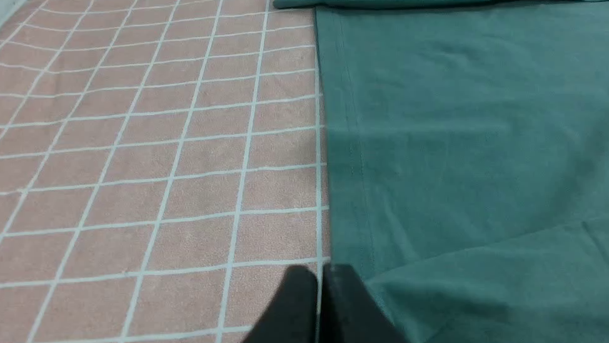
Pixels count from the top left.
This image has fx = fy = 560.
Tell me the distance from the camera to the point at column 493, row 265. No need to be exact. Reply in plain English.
The depth is 11 inches.
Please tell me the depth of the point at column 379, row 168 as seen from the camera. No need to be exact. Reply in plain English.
Estimated at 14 inches.
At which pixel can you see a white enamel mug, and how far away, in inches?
This image doesn't seem to have a white enamel mug in it.
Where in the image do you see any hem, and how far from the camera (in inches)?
column 342, row 118, 15 inches
